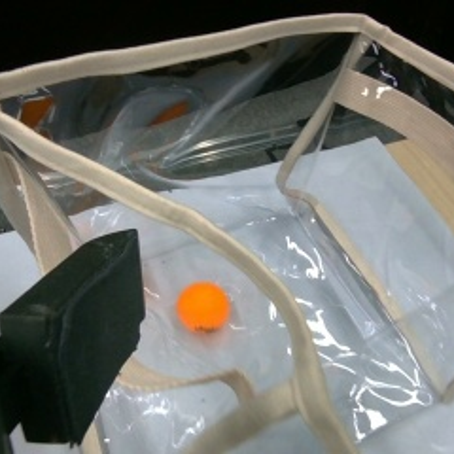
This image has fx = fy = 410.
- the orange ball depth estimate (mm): 305
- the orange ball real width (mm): 39
